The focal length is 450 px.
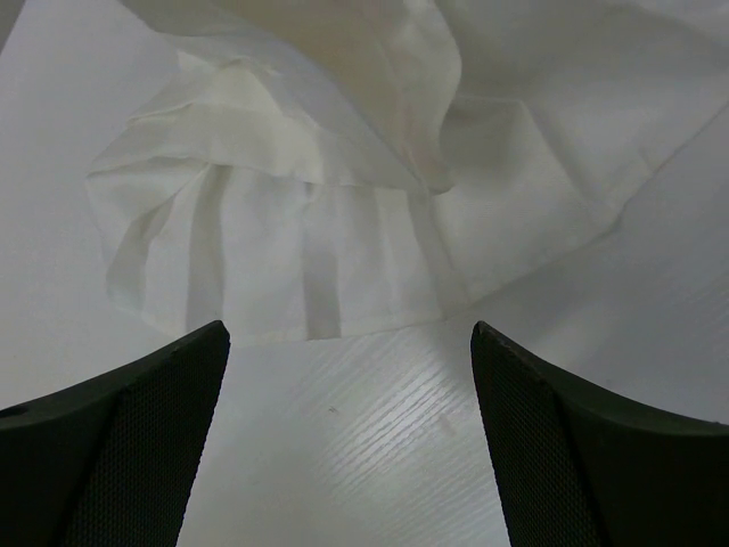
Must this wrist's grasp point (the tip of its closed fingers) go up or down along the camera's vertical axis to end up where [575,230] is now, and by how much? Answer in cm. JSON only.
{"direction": "up", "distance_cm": 3.8}

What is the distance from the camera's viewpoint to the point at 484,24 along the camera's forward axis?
22.2 cm

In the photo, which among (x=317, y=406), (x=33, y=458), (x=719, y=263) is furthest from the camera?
(x=317, y=406)

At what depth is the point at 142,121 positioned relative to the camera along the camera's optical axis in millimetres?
330

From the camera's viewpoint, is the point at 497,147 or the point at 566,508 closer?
the point at 566,508

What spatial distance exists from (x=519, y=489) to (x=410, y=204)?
0.16 metres

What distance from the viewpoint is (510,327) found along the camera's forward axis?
0.21 meters

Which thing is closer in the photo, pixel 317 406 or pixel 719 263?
pixel 719 263

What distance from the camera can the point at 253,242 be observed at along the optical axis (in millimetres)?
284

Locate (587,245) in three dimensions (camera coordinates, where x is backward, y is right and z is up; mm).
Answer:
(-196, 98, 14)

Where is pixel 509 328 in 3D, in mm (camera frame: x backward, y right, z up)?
(-210, 68, -24)

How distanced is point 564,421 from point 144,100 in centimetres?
37.2

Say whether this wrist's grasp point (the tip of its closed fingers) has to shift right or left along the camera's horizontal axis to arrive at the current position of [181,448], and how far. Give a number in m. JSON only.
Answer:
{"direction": "left", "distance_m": 0.040}

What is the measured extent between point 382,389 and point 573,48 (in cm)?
18.9

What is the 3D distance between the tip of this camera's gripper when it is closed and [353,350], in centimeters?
10.1

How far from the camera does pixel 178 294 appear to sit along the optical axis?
29.1cm

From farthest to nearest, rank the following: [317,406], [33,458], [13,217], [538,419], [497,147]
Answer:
1. [13,217]
2. [317,406]
3. [497,147]
4. [538,419]
5. [33,458]

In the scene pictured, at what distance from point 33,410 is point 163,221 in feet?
0.88

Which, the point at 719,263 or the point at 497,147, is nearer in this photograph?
the point at 719,263

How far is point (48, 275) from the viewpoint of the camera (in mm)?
394

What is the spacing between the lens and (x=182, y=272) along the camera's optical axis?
0.29m

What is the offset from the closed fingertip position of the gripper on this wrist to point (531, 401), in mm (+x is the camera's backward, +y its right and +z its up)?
(54, 42, -10)

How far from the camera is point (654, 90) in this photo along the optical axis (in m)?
0.19

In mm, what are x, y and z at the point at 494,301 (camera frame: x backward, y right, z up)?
(-214, 62, -11)

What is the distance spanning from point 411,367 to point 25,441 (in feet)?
0.61

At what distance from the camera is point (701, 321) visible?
0.579ft

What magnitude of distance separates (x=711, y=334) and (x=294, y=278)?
203 mm
